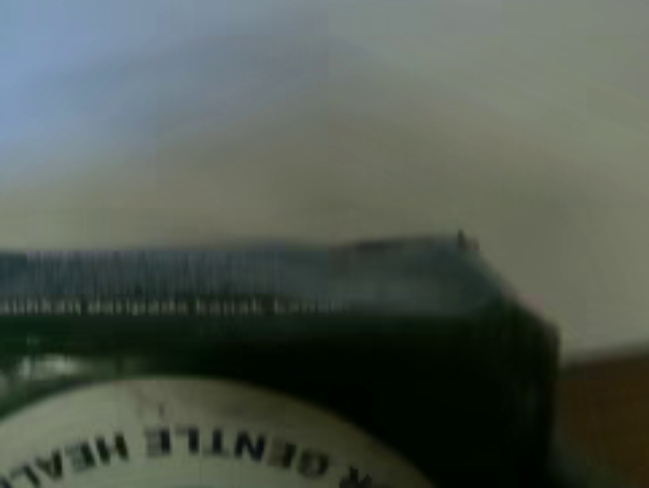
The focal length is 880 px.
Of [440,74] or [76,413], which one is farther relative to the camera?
[440,74]

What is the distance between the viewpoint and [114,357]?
0.221 ft

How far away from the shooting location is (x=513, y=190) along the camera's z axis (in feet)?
0.71

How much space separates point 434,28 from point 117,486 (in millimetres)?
143

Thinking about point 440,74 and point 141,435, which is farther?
point 440,74

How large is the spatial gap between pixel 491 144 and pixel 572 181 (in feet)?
0.08

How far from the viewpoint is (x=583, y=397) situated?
0.950ft

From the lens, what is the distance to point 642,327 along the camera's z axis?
10.36 inches

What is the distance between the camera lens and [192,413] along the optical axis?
6.9 centimetres

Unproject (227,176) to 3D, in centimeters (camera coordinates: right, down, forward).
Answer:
(-2.3, -1.5, 20.0)

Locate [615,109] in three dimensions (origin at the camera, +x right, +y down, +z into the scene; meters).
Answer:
(0.063, -0.031, 0.210)

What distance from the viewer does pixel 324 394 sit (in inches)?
2.82

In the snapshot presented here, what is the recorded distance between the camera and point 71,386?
0.07 meters

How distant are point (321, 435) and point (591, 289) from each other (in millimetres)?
186

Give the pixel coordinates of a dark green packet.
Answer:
(171, 421)

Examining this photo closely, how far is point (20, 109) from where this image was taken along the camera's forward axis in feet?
0.59
